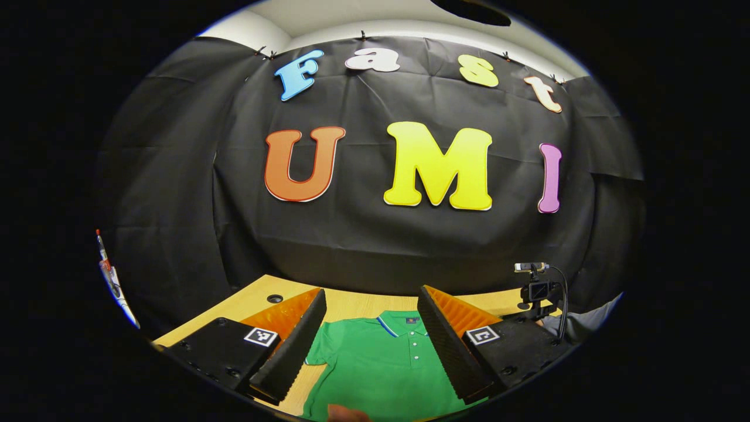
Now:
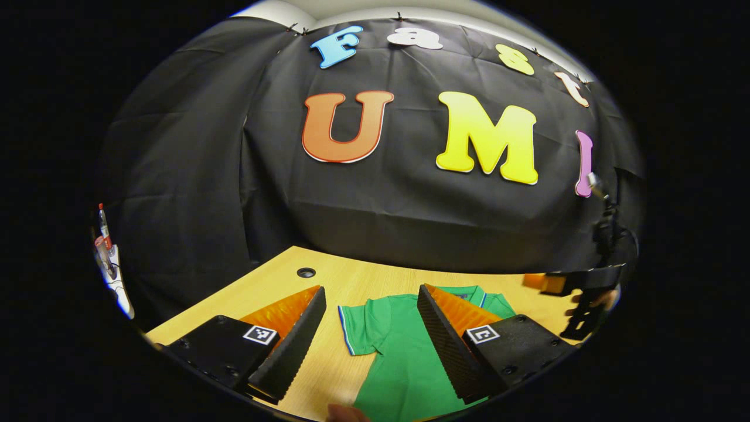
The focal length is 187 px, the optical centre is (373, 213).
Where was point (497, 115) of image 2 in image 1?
[448, 141]
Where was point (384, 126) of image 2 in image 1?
[336, 164]
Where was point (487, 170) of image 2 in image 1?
[436, 201]
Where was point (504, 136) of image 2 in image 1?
[454, 165]
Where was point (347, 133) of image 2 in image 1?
[303, 172]
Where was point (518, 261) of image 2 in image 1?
[476, 283]
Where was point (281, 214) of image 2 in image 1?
[252, 246]
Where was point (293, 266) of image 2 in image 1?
[264, 294]
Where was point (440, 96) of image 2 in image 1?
[389, 128]
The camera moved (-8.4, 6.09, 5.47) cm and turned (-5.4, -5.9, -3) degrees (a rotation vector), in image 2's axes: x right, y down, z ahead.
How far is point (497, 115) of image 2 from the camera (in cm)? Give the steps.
Match in image 1: (448, 141)
Lens distortion: too large to triangulate
Depth by eye ~ 41.7 cm
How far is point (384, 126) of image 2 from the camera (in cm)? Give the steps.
Match in image 1: (336, 164)
Lens distortion: too large to triangulate
Depth by eye ~ 50.8 cm
